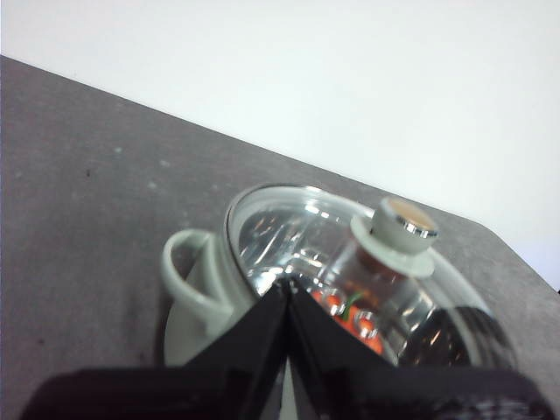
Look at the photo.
How far off is the pumpkin at pixel x=359, y=319 from whoever took this picture, in millimetres? Digits only.
348
How far off is the surface at x=514, y=152 from whoever took this picture, in millimetres? Digits only.
1038
How far off is the surface at x=169, y=322 from whoever took this picture, in millimetres? Digits only.
306
How far off is the surface at x=169, y=250 from whoever took this picture, in millimetres? Digits only.
249
How far off is the surface at x=105, y=148 from whoever took this picture, in millimetres? Digits only.
545
How far off is the surface at x=489, y=258 from whoever took this picture, in millimetres? Digits only.
948
is the surface at x=87, y=112 behind the surface at x=435, y=211 depth-wise
No.
Find the distance between the surface at x=489, y=258 and the pumpkin at pixel x=359, y=319. [millimetres] Digits only.
731
